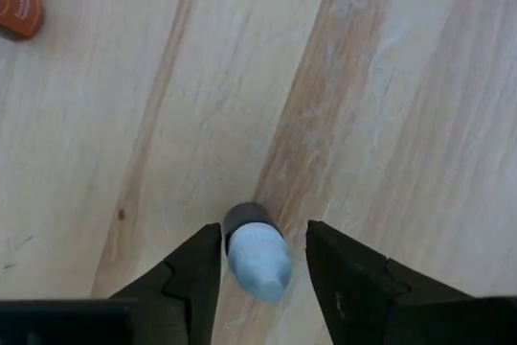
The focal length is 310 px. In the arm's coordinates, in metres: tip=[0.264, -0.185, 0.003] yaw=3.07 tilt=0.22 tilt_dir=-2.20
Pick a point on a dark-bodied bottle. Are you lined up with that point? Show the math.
Dark-bodied bottle: pixel (254, 259)
Going straight down, the gripper lands at: (260, 229)
Gap right in the image ≈ -0.007 m
Gap up in the image ≈ 0.000 m
Image right, in the arm's axes = (cos(yaw), sin(yaw)) = (cos(3.07), sin(3.07)) = (-0.997, 0.072)
Image up, in the arm's axes = (-sin(yaw), cos(yaw)) = (-0.072, -0.997)
Move = gap right × image right + gap up × image up = -0.007 × (-0.997, 0.072) + 0.000 × (-0.072, -0.997) = (0.007, -0.001) m
Goal = tip + move = (0.264, -0.185) + (0.007, -0.001) = (0.271, -0.186) m
Distance to move = √(0.007² + (-0.001)²) = 0.007 m
Lined up (within 0.02 m)? 0.007 < 0.02, so yes
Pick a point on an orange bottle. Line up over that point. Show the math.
Orange bottle: pixel (11, 14)
Going straight down, the gripper lands at: (260, 229)
Gap right in the image ≈ -0.077 m
Gap up in the image ≈ 0.070 m
Image right, in the arm's axes = (cos(yaw), sin(yaw)) = (cos(3.07), sin(3.07)) = (-0.997, 0.072)
Image up, in the arm's axes = (-sin(yaw), cos(yaw)) = (-0.072, -0.997)
Move = gap right × image right + gap up × image up = -0.077 × (-0.997, 0.072) + 0.070 × (-0.072, -0.997) = (0.072, -0.075) m
Goal = tip + move = (0.264, -0.185) + (0.072, -0.075) = (0.336, -0.260) m
Distance to move = √(0.072² + (-0.075)²) = 0.104 m
Lined up before the move (within 0.02 m)? 0.104 ≥ 0.02, so no
